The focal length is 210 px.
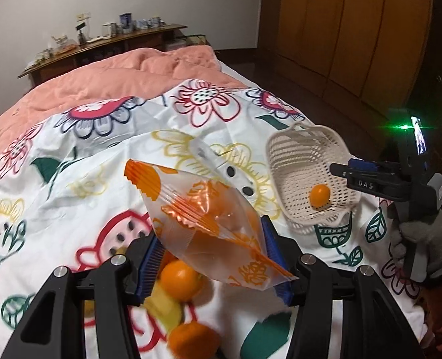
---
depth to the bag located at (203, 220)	8.0 cm
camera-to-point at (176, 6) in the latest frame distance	192.1 cm
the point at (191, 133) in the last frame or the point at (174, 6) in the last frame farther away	the point at (174, 6) in the last frame
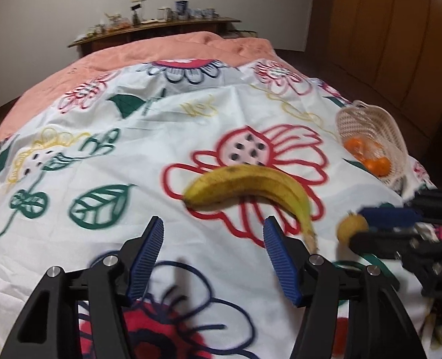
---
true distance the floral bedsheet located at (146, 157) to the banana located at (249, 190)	11.9 cm
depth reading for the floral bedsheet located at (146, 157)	22.1 cm
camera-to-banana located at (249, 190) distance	19.1 cm
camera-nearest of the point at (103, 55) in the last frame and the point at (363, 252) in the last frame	the point at (363, 252) in the last frame
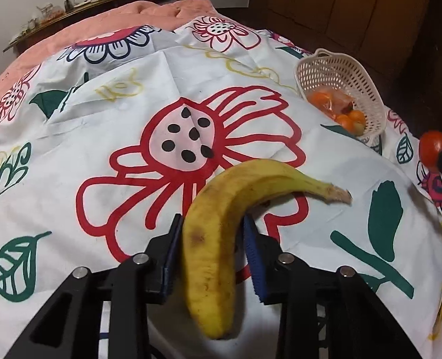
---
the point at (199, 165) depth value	15.7 cm
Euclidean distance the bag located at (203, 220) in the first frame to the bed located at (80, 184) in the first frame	25.3 cm
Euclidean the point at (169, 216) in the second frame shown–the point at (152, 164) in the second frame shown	8.0 cm
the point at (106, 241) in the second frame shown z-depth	13.2 cm
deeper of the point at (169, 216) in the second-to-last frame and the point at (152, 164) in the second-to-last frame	the point at (152, 164) in the second-to-last frame
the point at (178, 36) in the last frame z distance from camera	37.4 cm
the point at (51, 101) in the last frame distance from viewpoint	26.1 cm
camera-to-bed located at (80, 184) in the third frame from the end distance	24.3 cm
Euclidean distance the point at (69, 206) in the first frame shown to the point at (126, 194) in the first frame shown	9.0 cm
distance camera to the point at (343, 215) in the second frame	17.2 cm
